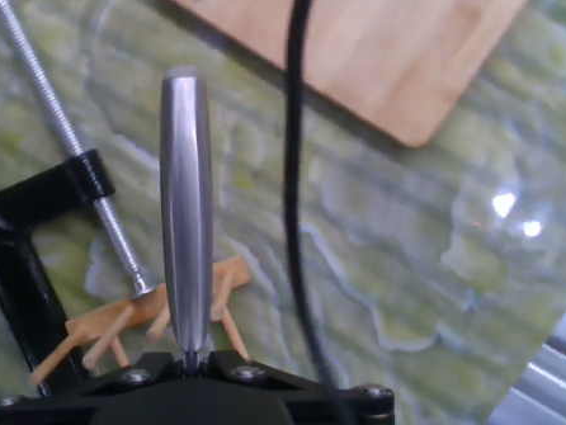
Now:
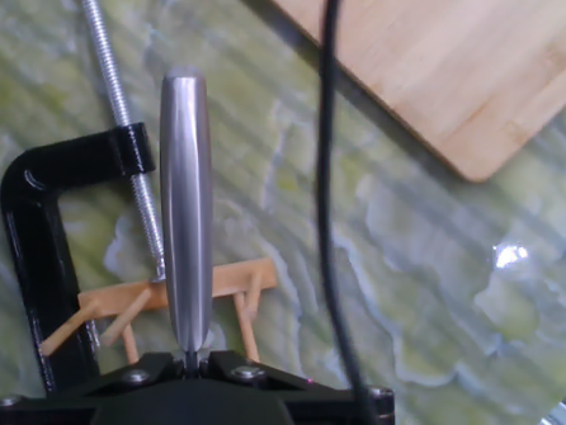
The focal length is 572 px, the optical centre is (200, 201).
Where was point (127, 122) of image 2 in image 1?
[80, 151]
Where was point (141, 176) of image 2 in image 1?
[103, 200]
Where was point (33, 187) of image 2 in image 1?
[3, 228]
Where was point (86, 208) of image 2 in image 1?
[59, 239]
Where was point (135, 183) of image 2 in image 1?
[98, 207]
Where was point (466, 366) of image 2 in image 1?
[446, 325]
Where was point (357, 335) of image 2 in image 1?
[336, 314]
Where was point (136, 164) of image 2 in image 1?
[95, 189]
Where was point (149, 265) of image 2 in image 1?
[127, 283]
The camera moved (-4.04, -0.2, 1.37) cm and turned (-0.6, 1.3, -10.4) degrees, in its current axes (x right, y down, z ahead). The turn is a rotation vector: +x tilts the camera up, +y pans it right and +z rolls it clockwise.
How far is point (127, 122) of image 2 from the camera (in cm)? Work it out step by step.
In image 1: (80, 151)
Lens distortion: small
Corrected for the turn = (80, 151) rotated by (0.6, -1.3, 10.4) degrees = (78, 123)
Parallax in x = 78 − 127 = -49 px
Pixels from centre = 78 − 200 = -122 px
Depth = (focal length × move right − pixels from centre × move ahead) ÷ parallax = (572 × (-4.04) − (-122) × 1.37) ÷ (-49) = (-2310.88 − (-167.14)) ÷ (-49) = -2143.74 ÷ (-49) = 43.7 cm
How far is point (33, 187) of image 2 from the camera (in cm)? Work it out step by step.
In image 1: (3, 228)
Lens distortion: small
Corrected for the turn = (3, 228) rotated by (0.6, -1.3, 10.4) degrees = (-13, 185)
Parallax in x = -13 − 33 = -46 px
Pixels from centre = -13 − 200 = -213 px
Depth = (focal length × move right − pixels from centre × move ahead) ÷ parallax = (572 × (-4.04) − (-213) × 1.37) ÷ (-46) = (-2310.88 − (-291.81)) ÷ (-46) = -2019.07 ÷ (-46) = 43.9 cm
